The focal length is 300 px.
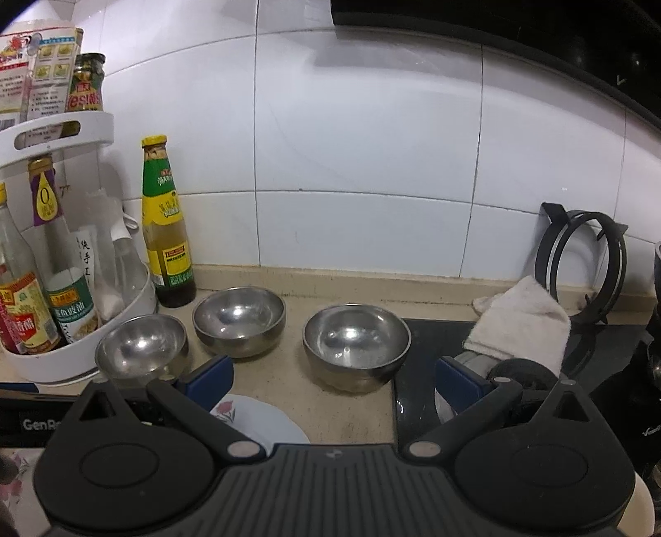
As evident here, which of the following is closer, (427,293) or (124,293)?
(124,293)

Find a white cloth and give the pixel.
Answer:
[521,326]

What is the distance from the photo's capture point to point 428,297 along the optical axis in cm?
48.6

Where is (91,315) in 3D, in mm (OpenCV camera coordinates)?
(-308, 35, 300)

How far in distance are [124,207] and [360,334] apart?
0.474 m

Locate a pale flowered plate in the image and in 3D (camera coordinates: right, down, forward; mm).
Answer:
(260,417), at (-69, 122, 265)

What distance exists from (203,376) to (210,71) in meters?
0.459

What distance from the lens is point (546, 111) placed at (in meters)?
0.338

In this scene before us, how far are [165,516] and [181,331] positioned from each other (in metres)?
0.321

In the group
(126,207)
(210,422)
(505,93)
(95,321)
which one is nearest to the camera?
(210,422)

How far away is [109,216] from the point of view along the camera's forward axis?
1.035ft

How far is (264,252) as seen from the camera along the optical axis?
0.488 meters

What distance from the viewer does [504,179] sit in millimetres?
401

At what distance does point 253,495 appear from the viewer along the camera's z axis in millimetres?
43

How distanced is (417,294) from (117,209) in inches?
21.28

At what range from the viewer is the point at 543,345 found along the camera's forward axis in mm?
346

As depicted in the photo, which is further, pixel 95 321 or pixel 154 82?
pixel 154 82

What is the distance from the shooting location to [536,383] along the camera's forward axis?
275mm

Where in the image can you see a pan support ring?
[587,256]

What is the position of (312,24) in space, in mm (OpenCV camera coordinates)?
(-31, -373, 317)
